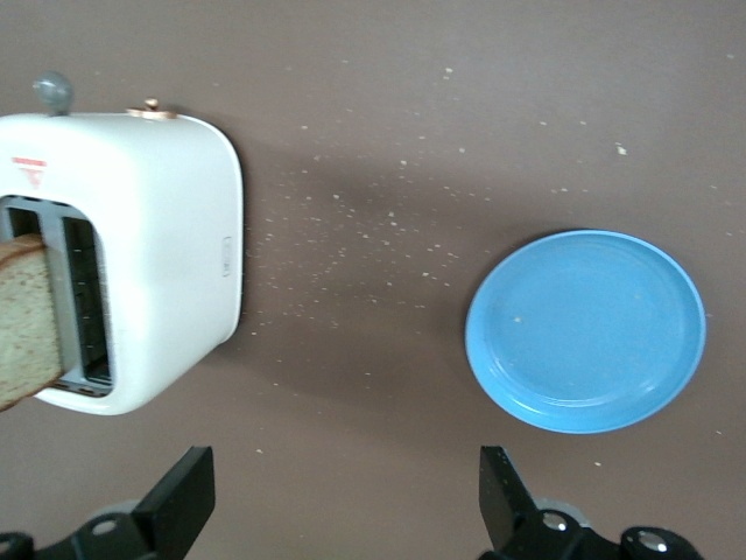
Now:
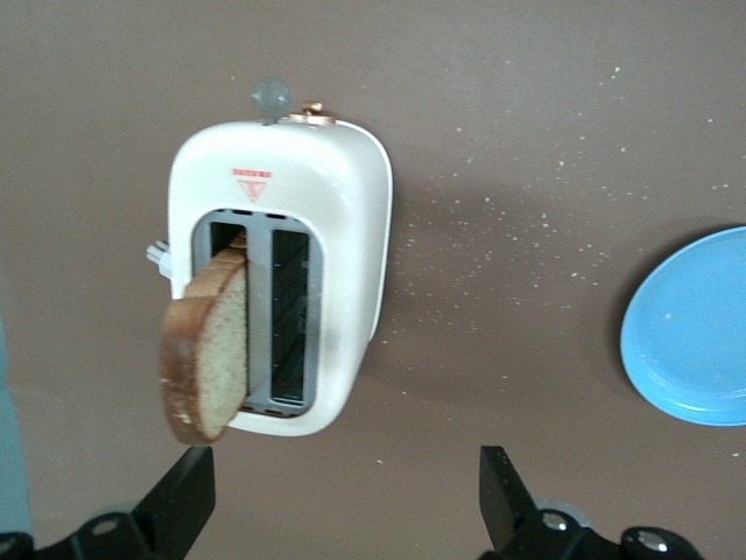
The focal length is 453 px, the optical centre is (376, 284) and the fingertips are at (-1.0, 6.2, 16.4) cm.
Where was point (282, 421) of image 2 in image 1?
[90, 400]
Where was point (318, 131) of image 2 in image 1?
[104, 123]
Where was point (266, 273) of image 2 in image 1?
[62, 258]
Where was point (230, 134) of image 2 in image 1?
[11, 125]
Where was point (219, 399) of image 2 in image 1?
[4, 373]
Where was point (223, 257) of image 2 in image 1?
[19, 240]
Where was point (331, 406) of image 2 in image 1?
[133, 388]
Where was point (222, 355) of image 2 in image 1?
[3, 332]
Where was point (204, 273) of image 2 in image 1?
out of view
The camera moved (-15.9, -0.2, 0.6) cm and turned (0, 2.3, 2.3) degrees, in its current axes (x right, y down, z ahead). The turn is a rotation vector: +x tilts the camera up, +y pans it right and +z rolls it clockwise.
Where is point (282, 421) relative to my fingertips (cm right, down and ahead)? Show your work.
In image 1: (90, 400)
Lens distortion: small
Without the rotation = (90, 400) rotated by (0, -2.3, -2.3) degrees = (69, 415)
Shift in x = 69 - 282 = -213 px
Pixels from centre = 69 - 376 = -307 px
Depth = (focal length * move right - pixels from centre * move ahead) / shift = (453 * (-15.9) - (-307) * 0.6) / (-213) = (-7202.7 - (-184.2)) / (-213) = -7018.5 / (-213) = 33.0 cm
Right of the camera = (x - centre x) * depth / focal length = (282 - 376) * 33.0 / 453 = -6.8 cm
Down from the camera = (y - centre y) * depth / focal length = (421 - 284) * 33.0 / 453 = 10.0 cm
Offset = (right, down, depth) - fingertips = (-6.8, 10.0, 33.0) - (-1.0, 6.2, 16.4) = (-5.8, 3.8, 16.6) cm
Is that point where the fingertips would close? no
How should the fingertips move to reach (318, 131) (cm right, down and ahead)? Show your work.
In image 1: (104, 123)
Lens distortion: small
Without the rotation = (104, 123) rotated by (0, -2.3, -2.3) degrees = (72, 131)
Shift in x = 72 - 318 = -246 px
Pixels from centre = 72 - 376 = -304 px
Depth = (focal length * move right - pixels from centre * move ahead) / shift = (453 * (-15.9) - (-304) * 0.6) / (-246) = (-7202.7 - (-182.4)) / (-246) = -7020.3 / (-246) = 28.5 cm
Right of the camera = (x - centre x) * depth / focal length = (318 - 376) * 28.5 / 453 = -3.6 cm
Down from the camera = (y - centre y) * depth / focal length = (131 - 284) * 28.5 / 453 = -9.6 cm
Offset = (right, down, depth) - fingertips = (-3.6, -9.6, 28.5) - (-1.0, 6.2, 16.4) = (-2.6, -15.8, 12.1) cm
Is that point where the fingertips would close? no
